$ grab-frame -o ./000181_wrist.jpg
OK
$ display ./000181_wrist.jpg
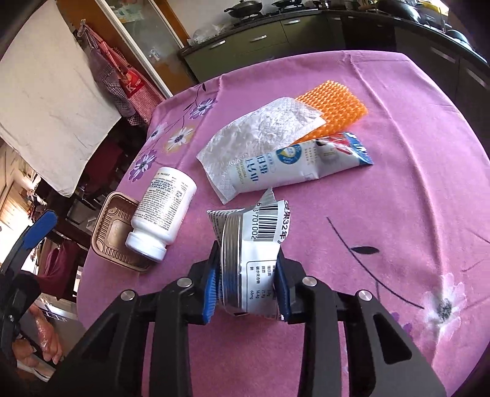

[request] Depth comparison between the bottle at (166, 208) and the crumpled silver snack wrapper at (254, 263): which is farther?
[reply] the bottle
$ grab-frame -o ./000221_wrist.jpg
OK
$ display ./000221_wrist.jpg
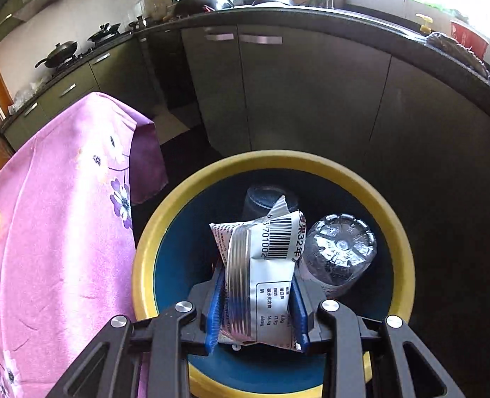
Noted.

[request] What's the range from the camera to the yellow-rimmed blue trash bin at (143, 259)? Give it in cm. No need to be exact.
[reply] 16 cm
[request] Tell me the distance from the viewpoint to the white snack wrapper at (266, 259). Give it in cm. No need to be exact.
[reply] 10 cm
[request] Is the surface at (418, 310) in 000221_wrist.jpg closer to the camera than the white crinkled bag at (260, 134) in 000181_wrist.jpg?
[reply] no
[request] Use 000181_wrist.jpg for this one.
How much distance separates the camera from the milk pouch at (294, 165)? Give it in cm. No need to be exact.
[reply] 14 cm
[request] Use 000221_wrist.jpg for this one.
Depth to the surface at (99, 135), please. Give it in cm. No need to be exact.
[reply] 24 cm
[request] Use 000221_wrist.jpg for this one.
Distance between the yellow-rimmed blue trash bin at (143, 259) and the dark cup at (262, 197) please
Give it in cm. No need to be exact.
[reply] 12 cm
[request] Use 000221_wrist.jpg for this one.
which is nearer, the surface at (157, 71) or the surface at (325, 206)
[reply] the surface at (325, 206)
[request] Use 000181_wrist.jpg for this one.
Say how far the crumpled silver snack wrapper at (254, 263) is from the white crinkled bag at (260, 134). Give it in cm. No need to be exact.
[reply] 13 cm
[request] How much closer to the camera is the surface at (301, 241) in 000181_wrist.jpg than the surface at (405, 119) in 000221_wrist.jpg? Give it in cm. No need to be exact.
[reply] 14 cm
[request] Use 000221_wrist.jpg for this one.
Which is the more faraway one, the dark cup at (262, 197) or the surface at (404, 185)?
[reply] the surface at (404, 185)
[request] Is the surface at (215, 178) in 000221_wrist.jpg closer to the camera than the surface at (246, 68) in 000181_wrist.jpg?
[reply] yes
